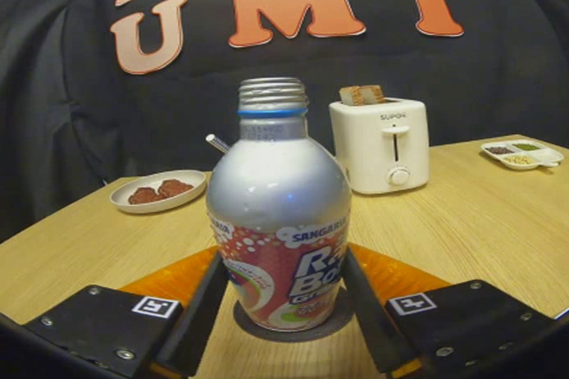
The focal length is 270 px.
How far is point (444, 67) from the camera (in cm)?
64.0
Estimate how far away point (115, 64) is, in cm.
86.3
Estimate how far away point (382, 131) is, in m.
0.373
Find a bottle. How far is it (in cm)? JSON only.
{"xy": [278, 209], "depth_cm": 9.6}
